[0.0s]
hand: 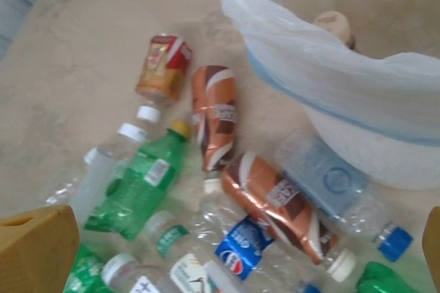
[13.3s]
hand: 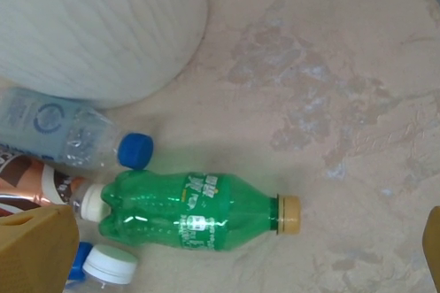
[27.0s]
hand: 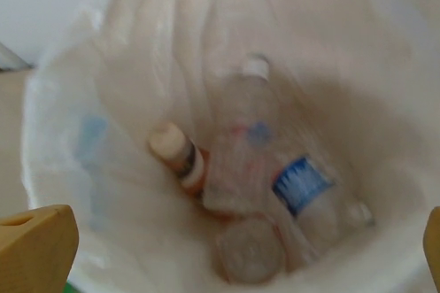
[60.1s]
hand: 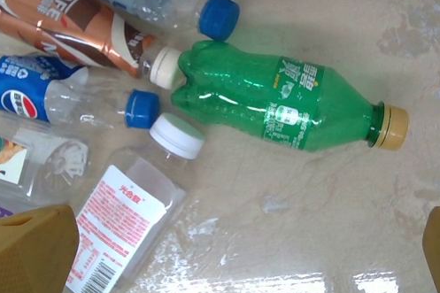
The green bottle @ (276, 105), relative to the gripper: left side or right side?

I'm going with right.

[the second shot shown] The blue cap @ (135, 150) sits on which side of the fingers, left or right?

From what I can see, left.

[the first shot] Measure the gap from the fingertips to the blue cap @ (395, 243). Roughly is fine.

Estimated at 29 centimeters.

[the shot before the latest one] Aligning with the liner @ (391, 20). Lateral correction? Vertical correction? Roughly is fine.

Move the gripper 10 centimeters to the right and 1 centimeter up.

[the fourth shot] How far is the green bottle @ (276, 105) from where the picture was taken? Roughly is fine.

It's about 22 centimeters away.

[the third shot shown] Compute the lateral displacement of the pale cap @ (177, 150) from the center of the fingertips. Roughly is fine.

7 centimeters to the left or so.

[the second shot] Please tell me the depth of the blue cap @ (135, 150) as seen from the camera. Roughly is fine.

Approximately 30 centimeters.

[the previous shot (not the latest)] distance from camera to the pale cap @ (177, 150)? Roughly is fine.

Close to 34 centimeters.

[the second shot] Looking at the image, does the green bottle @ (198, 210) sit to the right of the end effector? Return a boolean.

False

